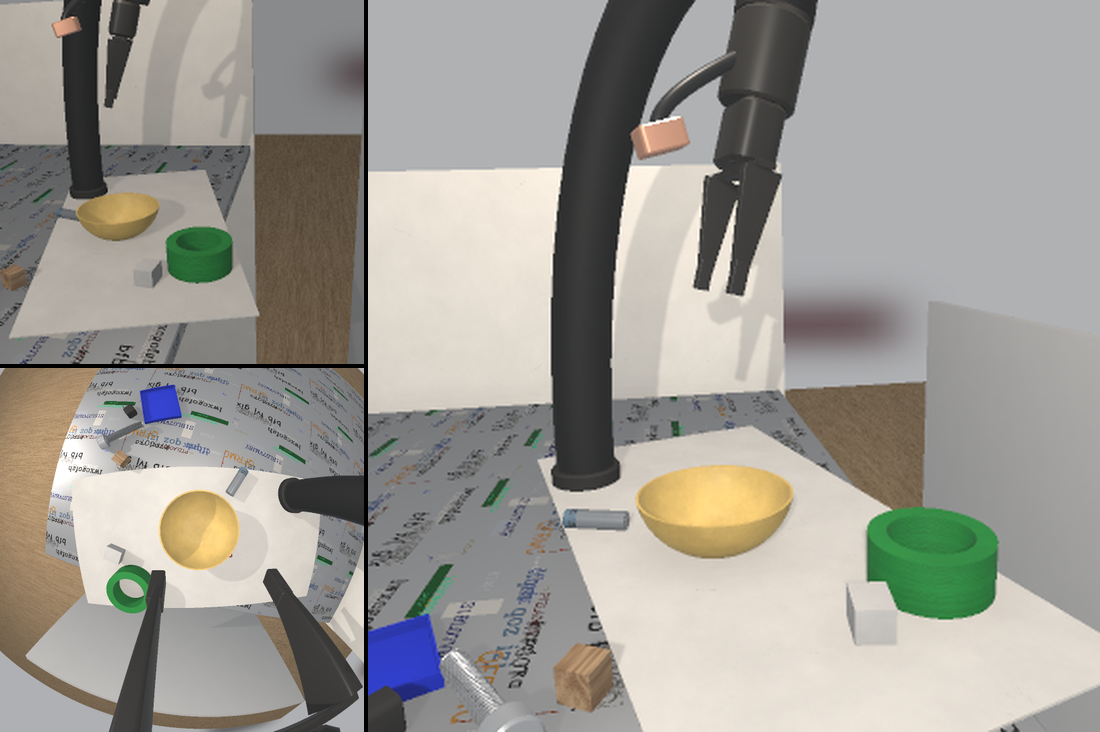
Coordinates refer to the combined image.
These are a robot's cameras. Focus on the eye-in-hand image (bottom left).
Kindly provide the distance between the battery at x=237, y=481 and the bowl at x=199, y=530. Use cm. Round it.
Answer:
roughly 14 centimeters
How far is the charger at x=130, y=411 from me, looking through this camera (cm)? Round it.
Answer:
28 centimeters or so.
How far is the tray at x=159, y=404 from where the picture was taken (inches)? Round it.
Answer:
Around 12 inches.
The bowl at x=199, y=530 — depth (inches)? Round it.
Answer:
About 15 inches from the camera.
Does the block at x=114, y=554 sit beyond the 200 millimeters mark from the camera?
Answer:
Yes
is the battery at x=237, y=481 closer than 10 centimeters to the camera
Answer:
No
